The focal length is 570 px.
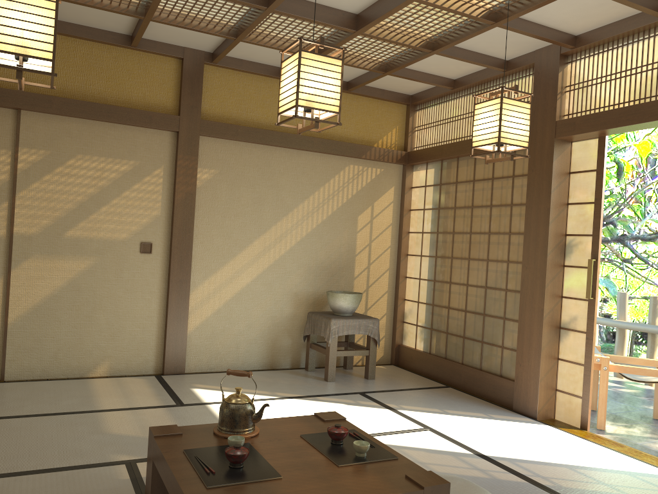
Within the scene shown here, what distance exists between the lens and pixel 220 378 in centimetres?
518

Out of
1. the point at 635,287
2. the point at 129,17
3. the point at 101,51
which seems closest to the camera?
the point at 129,17

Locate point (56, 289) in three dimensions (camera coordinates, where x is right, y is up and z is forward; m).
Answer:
(-2.31, -0.36, 4.85)

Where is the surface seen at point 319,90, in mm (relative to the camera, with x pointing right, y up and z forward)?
(-44, 693, 2525)

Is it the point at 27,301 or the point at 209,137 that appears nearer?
the point at 27,301

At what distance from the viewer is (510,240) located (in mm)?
4987

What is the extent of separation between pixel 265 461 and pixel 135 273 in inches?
126

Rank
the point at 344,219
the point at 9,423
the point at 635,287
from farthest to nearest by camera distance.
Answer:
the point at 635,287 > the point at 344,219 > the point at 9,423

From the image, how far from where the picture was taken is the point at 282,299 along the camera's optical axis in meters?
5.78

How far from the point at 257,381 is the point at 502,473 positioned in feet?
8.15

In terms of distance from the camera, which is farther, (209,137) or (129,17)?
(209,137)

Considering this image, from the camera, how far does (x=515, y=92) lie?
3056 millimetres

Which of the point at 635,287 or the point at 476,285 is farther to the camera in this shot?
the point at 635,287

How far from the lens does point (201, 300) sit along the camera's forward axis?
540 centimetres

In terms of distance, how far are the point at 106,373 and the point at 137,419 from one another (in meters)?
1.33

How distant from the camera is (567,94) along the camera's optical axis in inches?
178

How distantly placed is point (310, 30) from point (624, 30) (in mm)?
2289

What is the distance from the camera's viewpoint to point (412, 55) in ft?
16.1

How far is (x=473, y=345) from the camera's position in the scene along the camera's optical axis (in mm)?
5333

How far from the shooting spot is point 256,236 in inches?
222

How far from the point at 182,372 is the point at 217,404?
41.2 inches

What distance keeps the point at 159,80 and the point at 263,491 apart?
13.5 ft

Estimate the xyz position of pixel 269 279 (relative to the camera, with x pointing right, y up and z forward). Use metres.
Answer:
(-0.60, -0.32, 5.71)
